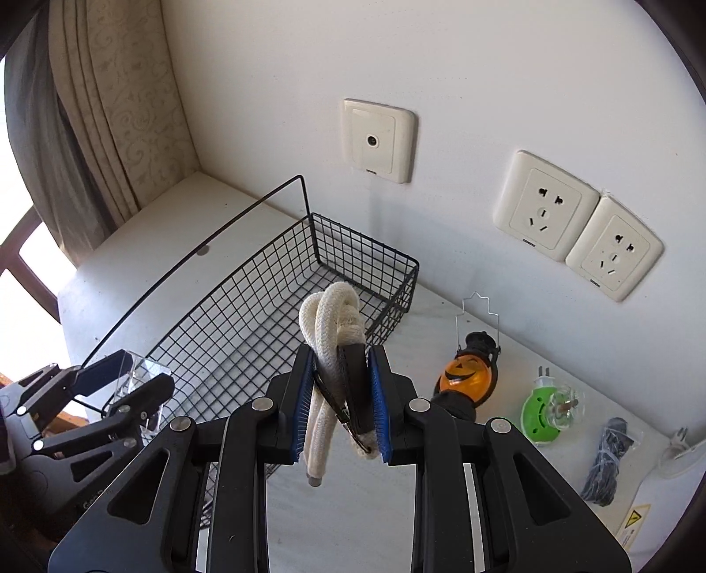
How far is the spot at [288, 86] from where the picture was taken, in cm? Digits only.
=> 26.8
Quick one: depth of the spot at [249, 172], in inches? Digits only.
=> 18.0
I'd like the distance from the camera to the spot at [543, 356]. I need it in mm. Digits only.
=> 286
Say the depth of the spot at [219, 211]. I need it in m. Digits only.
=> 0.476
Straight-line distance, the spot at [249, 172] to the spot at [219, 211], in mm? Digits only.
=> 95
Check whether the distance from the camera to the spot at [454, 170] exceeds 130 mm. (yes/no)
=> yes
